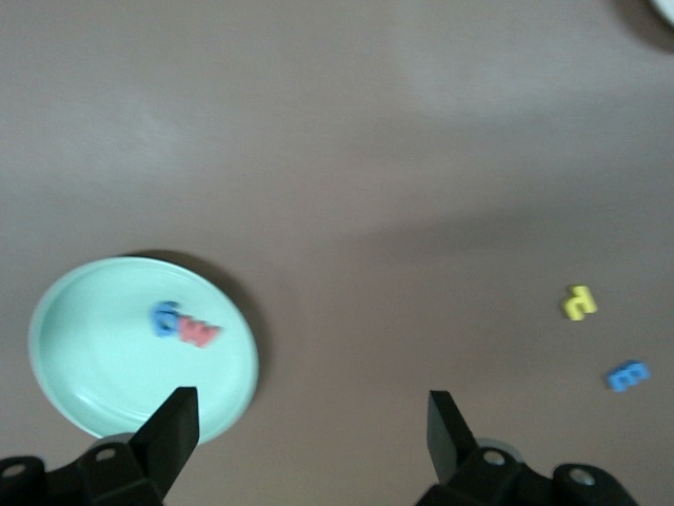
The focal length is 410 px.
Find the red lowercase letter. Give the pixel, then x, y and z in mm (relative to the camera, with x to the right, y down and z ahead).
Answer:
(198,333), at (-133, 72, 383)

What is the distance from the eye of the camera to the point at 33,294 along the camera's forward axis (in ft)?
1.234

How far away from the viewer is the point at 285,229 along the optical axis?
37.3 centimetres

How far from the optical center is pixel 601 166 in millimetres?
374

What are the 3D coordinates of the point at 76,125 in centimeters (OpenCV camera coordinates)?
(-22.0, -11.0, 33.8)

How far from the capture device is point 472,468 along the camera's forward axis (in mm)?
102

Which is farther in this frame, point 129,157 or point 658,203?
point 658,203

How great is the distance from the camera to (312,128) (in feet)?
1.147

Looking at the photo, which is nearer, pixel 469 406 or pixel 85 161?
pixel 85 161

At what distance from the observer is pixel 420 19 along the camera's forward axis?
33.1cm

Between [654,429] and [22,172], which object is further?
[654,429]

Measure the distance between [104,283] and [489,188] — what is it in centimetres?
36.2

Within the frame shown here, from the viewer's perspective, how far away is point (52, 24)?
31.6cm

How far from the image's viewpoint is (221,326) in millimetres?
388

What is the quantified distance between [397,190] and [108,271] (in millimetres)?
267

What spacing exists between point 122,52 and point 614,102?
0.420 metres

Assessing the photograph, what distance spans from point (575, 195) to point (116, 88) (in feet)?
1.363

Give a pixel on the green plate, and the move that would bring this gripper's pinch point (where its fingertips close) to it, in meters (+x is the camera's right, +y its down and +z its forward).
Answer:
(96, 369), offset (-0.229, 0.048, 0.233)

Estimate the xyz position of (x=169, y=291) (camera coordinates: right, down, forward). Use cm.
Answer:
(-15.9, 3.1, 37.7)
